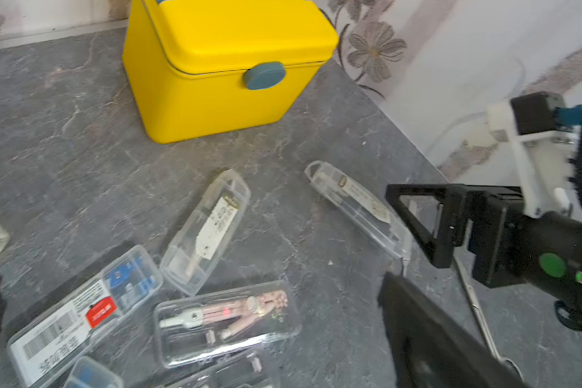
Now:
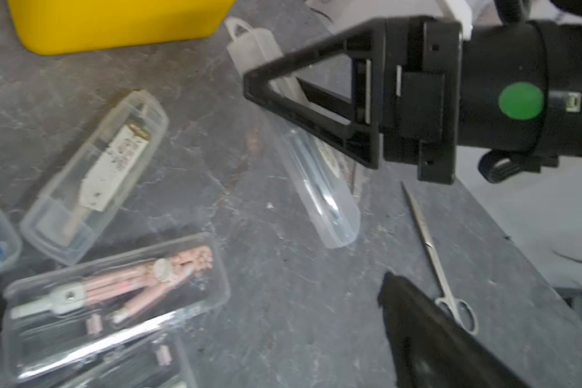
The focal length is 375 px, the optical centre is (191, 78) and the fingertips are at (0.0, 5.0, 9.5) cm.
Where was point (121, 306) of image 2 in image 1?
[227, 327]
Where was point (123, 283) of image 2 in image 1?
[227, 311]
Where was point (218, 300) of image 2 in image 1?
[292, 331]
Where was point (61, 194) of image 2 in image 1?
[183, 246]
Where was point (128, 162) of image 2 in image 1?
[225, 225]
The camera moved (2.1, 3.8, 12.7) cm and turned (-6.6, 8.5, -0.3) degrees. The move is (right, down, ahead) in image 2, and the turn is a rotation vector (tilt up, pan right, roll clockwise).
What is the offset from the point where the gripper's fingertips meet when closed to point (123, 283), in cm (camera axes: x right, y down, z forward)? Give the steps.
Match in image 1: (227, 311)
Lens distortion: small
With the camera's turn undone = (227, 311) rotated by (6.6, -8.5, 0.3) degrees = (170, 254)
Disparity in x = 170 - 123 = 47 px
Pixels from centre = 170 - 191 = -21 px
Depth = (focal length × move right - pixels from centre × move ahead) / disparity = (375 × 2.1 - (-21) × 12.7) / 47 = (787.5 - (-266.7)) / 47 = 1054.2 / 47 = 22.4 cm
Right of the camera ≈ -4.1 cm
Down from the camera ≈ 11.5 cm
From the fingertips = (right, down, depth) - fingertips = (-4.1, 11.5, 22.4) - (0.0, 5.0, 9.5) = (-4.1, 6.5, 12.9) cm
Would the fingertips close on that exact spot? no
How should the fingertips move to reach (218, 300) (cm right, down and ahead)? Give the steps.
Match in image 1: (292, 331)
Lens distortion: small, but non-square pixels can throw off triangulation
Depth ≈ 24.6 cm
Right of the camera ≈ 1.8 cm
Down from the camera ≈ 13.7 cm
From the fingertips = (right, down, depth) - fingertips = (1.8, 13.7, 24.6) - (0.0, 5.0, 9.5) = (1.8, 8.7, 15.1) cm
Would the fingertips close on that exact spot? no
